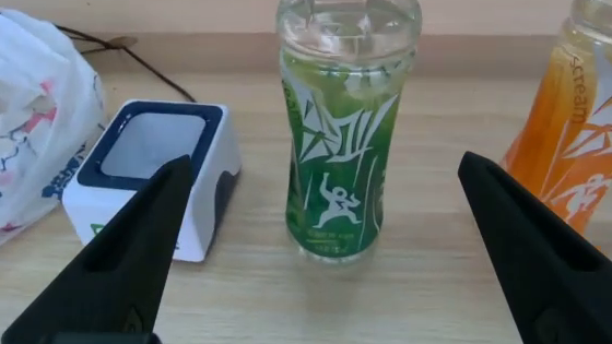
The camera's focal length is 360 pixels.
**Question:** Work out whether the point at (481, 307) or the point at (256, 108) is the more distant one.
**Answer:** the point at (256, 108)

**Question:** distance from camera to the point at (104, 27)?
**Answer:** approx. 0.561 m

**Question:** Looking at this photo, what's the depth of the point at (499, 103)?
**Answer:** approx. 0.396 m

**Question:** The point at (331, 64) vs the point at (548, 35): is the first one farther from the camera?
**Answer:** no

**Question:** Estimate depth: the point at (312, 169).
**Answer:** approx. 0.197 m

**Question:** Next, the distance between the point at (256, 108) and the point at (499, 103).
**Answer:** approx. 0.272 m

